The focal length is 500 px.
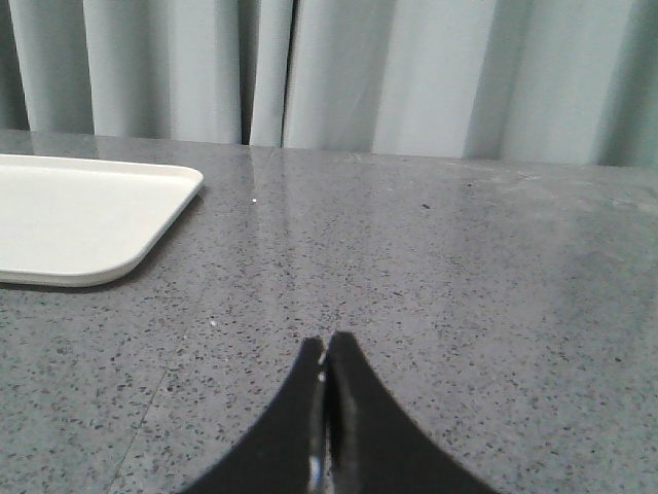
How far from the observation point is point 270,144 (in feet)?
2.150

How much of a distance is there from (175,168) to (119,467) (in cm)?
34.1

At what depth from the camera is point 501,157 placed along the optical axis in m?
0.678

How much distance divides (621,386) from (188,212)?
33.2cm

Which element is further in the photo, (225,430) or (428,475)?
(225,430)

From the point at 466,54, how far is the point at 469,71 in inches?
0.80

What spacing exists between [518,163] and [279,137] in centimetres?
30.7

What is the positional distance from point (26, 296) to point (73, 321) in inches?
1.68

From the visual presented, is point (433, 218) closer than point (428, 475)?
No

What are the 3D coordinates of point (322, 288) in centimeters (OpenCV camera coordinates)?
(-0.2, 3.5, 32.8)

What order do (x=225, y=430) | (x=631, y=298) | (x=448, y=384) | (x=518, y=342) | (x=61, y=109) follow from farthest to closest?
(x=61, y=109), (x=631, y=298), (x=518, y=342), (x=448, y=384), (x=225, y=430)

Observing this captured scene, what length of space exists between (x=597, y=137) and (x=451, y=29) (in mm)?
232

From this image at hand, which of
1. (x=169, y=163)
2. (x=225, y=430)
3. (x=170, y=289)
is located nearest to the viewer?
(x=225, y=430)

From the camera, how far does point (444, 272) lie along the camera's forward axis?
0.359m

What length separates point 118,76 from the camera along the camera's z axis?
632 millimetres

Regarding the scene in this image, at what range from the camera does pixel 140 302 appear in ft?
0.987

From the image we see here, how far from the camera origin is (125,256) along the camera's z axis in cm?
34.4

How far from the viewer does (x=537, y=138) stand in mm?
658

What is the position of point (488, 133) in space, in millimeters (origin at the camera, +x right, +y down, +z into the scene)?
(211, -132, 657)

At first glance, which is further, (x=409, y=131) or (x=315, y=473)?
(x=409, y=131)

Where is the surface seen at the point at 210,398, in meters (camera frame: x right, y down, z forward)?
(-0.053, 0.074, 0.232)

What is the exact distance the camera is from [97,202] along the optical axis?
43.2 centimetres

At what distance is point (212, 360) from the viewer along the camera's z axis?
0.256 metres
